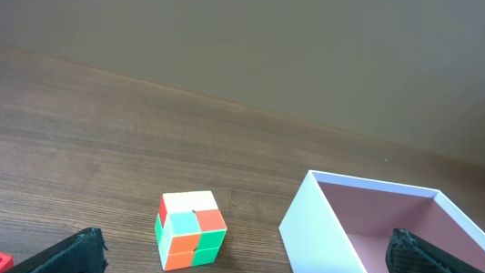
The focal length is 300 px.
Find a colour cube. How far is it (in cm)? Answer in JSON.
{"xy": [190, 227], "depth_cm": 25.2}
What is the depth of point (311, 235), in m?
0.278
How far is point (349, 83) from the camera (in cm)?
62.9
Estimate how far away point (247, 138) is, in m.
0.514
